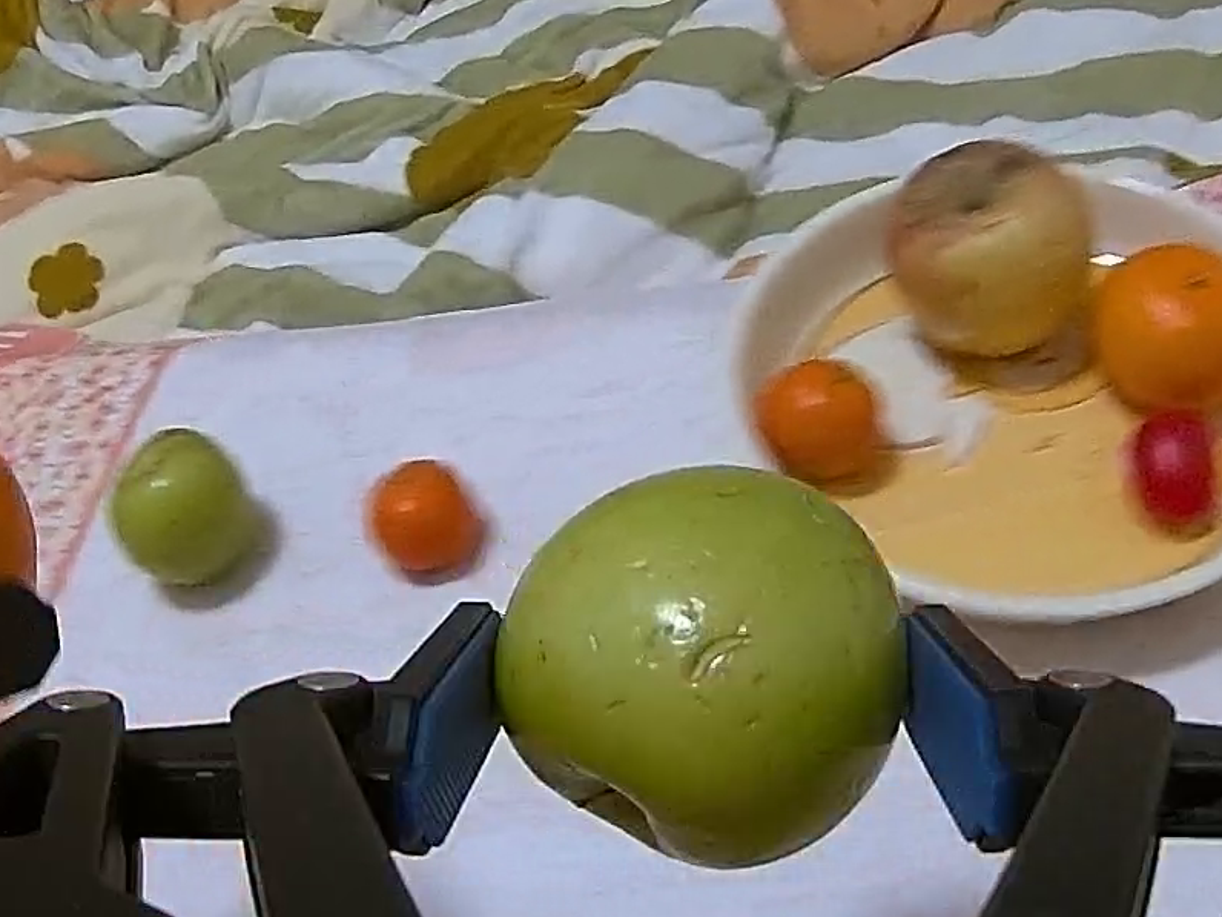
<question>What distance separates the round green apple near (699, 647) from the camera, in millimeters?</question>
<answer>I'd estimate 114 millimeters.</answer>
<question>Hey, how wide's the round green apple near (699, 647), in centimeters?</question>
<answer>Probably around 4.5 centimeters.</answer>
